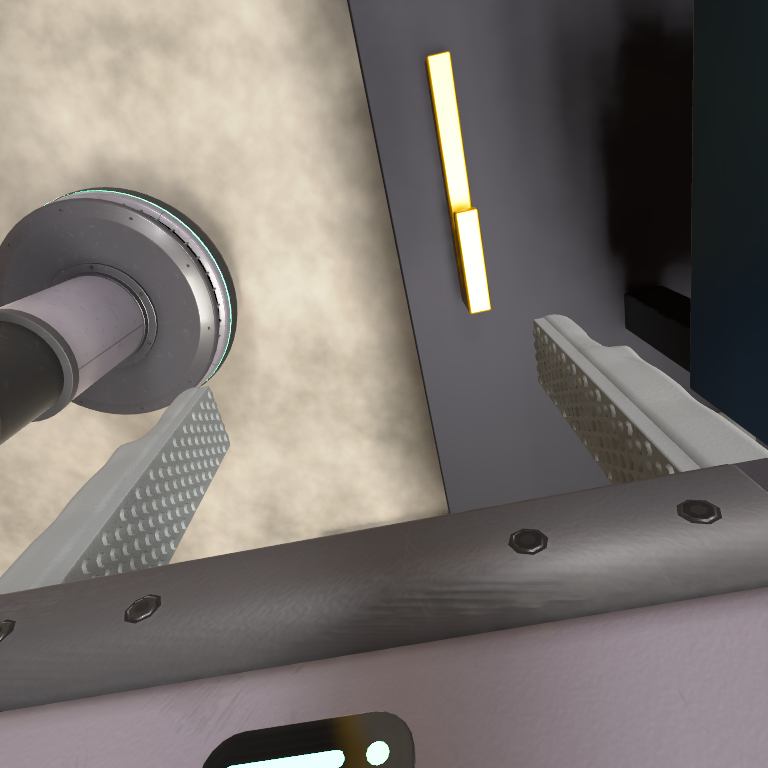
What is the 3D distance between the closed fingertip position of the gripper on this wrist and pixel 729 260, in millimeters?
184

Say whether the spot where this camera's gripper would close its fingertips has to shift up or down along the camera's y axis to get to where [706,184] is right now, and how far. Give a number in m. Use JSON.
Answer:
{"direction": "up", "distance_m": 0.095}

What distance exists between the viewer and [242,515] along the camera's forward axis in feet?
4.86

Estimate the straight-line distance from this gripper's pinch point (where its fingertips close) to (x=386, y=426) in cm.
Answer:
119.9

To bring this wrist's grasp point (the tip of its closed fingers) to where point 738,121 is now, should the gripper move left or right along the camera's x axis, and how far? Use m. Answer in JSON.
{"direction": "right", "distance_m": 0.150}

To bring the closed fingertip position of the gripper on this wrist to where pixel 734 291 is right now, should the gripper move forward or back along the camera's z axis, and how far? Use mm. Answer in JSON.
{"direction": "forward", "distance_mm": 64}

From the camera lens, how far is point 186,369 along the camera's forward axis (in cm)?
102.6

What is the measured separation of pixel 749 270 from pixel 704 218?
1.60 inches

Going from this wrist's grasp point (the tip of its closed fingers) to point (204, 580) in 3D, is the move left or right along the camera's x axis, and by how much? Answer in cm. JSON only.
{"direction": "left", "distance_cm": 2.1}

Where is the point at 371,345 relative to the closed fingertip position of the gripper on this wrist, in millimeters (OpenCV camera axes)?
(-27, -93, 1109)

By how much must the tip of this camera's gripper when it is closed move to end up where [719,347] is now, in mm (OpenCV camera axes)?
(172, -19, 85)

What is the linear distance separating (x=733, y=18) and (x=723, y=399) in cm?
16.9

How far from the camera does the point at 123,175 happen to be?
45.01 inches

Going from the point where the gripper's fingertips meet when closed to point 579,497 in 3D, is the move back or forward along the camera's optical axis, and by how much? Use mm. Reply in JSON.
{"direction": "back", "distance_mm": 113}

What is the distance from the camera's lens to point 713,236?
10.14 inches

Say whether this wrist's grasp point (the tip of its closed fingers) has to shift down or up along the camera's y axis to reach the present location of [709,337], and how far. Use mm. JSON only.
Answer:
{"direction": "up", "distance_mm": 24}

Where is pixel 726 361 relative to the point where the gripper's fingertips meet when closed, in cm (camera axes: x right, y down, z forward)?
(17.3, -1.1, 8.2)

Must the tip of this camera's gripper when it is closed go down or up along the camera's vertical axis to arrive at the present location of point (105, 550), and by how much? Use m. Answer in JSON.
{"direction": "down", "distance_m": 0.035}

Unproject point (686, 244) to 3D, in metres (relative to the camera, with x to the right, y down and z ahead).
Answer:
(0.226, -0.104, 0.403)

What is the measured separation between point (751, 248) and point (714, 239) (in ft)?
0.09
